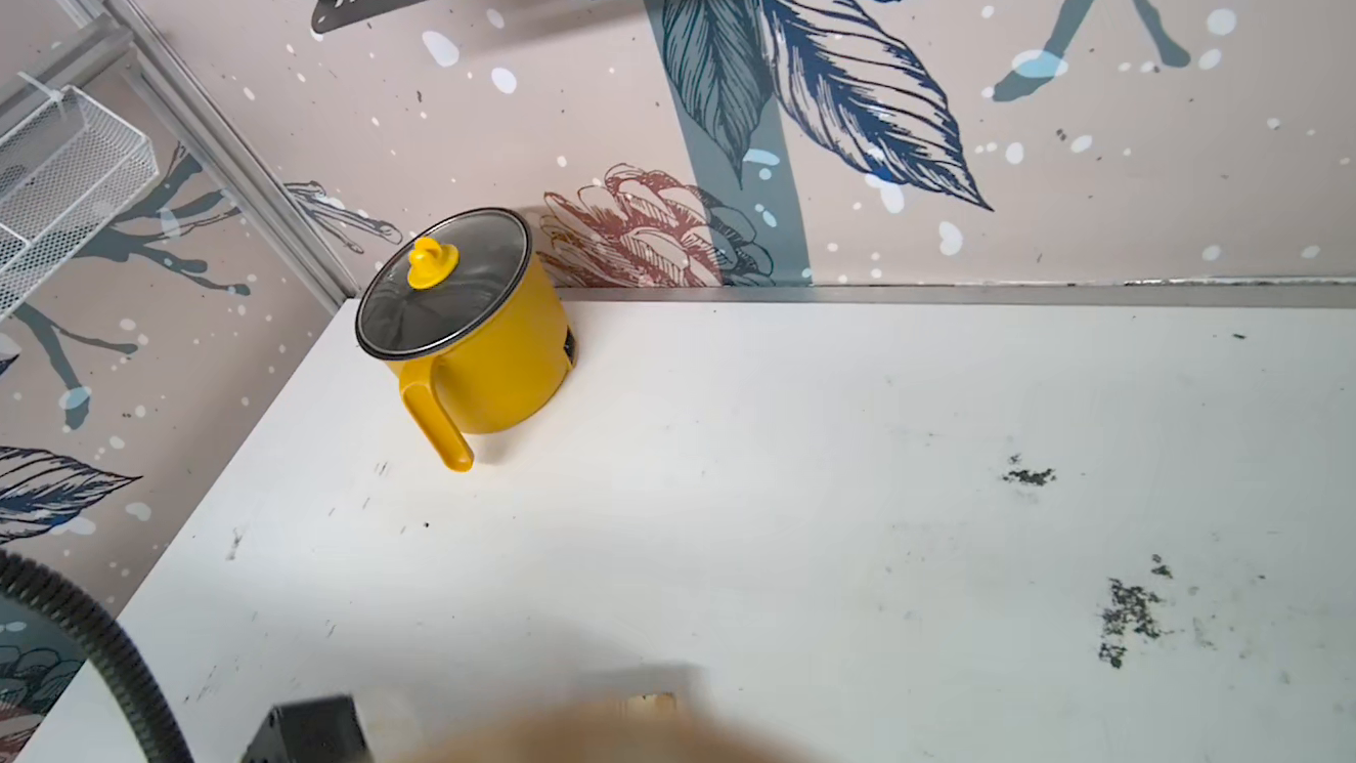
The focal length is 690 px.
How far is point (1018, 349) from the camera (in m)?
0.491
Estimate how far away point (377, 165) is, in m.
0.752
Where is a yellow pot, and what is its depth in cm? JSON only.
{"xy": [465, 323], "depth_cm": 55.1}
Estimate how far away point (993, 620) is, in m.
0.398
